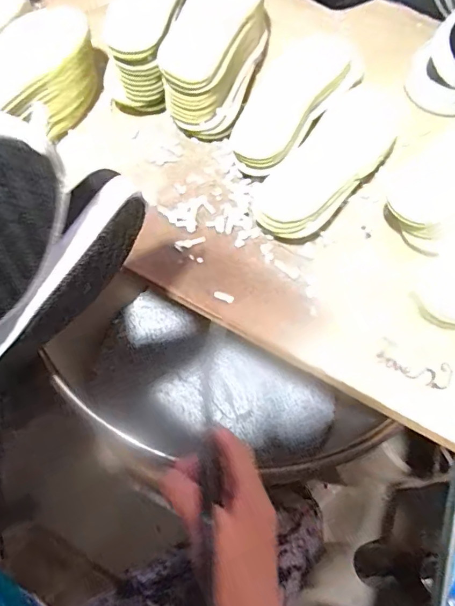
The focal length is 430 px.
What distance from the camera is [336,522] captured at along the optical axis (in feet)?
3.01

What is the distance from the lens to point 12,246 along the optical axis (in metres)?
0.23

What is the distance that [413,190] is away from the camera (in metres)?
0.52

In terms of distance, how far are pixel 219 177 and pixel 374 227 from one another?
18.8 centimetres

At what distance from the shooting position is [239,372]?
0.90 metres

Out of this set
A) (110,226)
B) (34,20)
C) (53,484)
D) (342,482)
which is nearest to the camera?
(110,226)

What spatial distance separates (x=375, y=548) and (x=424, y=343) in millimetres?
658

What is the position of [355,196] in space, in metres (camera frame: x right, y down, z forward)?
(0.150, -0.124, 0.515)

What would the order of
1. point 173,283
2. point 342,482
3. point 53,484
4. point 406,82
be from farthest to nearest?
point 342,482
point 53,484
point 406,82
point 173,283

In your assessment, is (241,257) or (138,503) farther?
(138,503)

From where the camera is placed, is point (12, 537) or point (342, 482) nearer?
point (12, 537)

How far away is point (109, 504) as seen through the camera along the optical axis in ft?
2.97

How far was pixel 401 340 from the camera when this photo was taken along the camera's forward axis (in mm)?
437

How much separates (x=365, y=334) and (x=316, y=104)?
0.936ft

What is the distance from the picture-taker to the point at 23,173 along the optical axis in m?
0.21

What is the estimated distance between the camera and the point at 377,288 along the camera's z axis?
0.46 m

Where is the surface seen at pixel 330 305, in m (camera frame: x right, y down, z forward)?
(0.107, 0.003, 0.451)

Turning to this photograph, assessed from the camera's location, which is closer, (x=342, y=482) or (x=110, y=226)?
(x=110, y=226)

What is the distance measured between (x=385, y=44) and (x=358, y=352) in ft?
1.48

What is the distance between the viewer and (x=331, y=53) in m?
0.56

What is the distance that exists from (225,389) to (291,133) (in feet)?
1.71

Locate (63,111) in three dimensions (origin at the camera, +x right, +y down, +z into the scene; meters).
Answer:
(-0.194, -0.225, 0.507)

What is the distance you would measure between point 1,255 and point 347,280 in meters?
0.34
